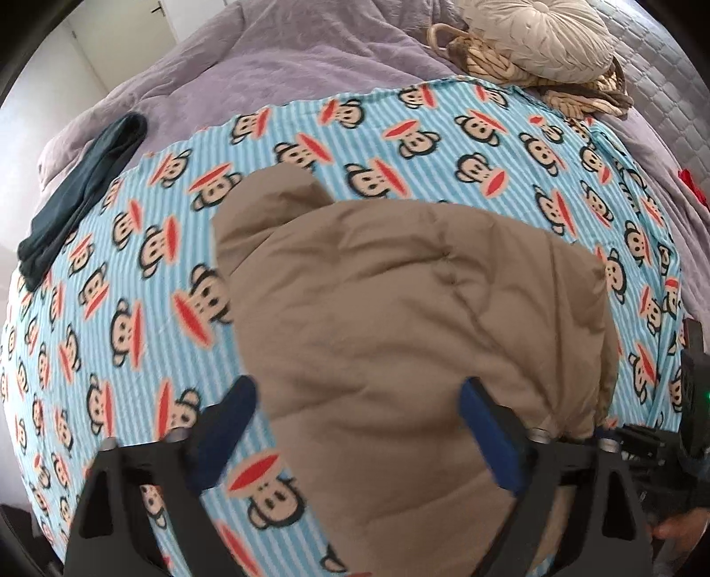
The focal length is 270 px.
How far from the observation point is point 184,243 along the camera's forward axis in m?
0.277

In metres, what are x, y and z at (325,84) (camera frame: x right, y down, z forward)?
(-0.059, -0.403, 0.386)

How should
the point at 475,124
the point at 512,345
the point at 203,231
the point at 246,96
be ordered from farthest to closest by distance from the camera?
the point at 246,96 → the point at 475,124 → the point at 203,231 → the point at 512,345

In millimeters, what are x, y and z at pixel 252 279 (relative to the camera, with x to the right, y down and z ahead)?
(-64, -14, 159)

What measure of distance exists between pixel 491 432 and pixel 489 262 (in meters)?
0.100

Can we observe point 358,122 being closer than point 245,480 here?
No

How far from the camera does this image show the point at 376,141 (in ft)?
1.077

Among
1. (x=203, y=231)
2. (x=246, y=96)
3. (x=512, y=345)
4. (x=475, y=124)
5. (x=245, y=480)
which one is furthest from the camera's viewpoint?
(x=246, y=96)

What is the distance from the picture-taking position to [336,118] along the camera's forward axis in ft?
1.130

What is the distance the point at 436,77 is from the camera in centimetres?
36.6

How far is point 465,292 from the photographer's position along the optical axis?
0.142 meters

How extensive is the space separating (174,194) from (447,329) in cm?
38.6

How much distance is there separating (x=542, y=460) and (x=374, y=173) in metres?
0.331

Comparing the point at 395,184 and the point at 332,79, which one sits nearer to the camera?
the point at 395,184

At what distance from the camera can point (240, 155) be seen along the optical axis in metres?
0.325

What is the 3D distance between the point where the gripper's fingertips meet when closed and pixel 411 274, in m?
0.060

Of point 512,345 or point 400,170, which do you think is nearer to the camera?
point 512,345

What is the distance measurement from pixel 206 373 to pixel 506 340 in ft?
0.834

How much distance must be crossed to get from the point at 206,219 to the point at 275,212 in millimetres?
181

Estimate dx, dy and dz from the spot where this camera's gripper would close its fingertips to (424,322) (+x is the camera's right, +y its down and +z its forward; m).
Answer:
(0.034, -0.025, 0.006)

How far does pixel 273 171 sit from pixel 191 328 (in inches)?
6.94

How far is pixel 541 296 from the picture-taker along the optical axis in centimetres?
13.5

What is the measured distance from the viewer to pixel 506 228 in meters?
0.145

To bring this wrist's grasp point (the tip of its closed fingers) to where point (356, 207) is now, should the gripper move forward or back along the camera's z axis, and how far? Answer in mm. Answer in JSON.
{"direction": "forward", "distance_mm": 32}

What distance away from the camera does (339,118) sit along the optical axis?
1.140ft

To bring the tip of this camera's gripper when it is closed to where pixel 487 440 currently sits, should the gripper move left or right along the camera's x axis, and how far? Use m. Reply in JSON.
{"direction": "right", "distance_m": 0.045}

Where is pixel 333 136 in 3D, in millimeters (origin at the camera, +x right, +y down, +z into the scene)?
(-32, -232, 331)
